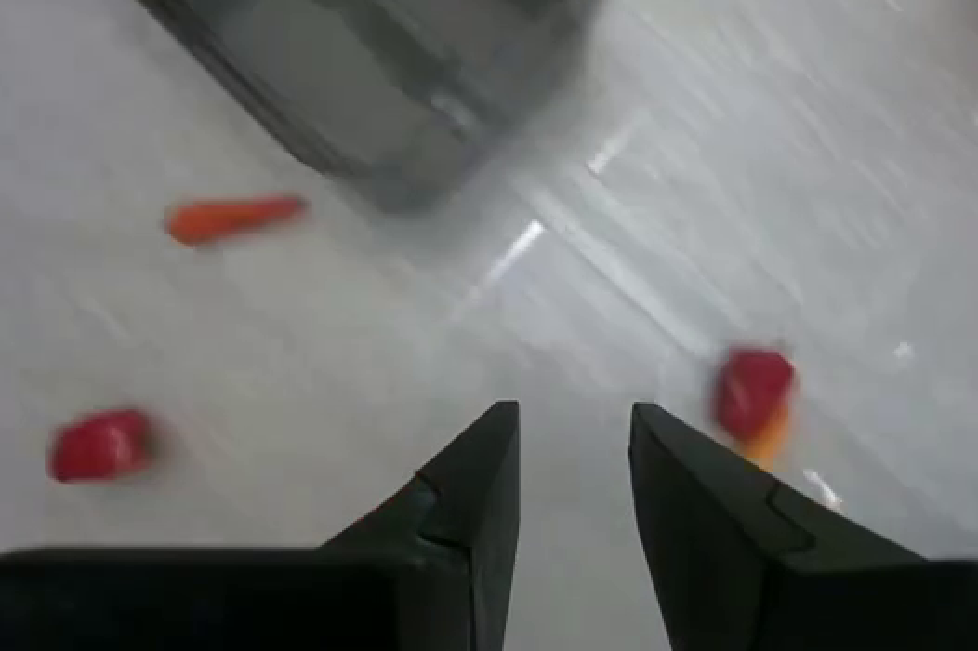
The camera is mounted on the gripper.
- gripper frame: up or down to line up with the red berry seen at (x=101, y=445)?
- down
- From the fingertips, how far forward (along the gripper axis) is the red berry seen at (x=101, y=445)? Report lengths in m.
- ~0.099 m
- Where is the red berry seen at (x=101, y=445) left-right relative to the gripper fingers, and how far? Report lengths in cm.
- left by 17.1 cm
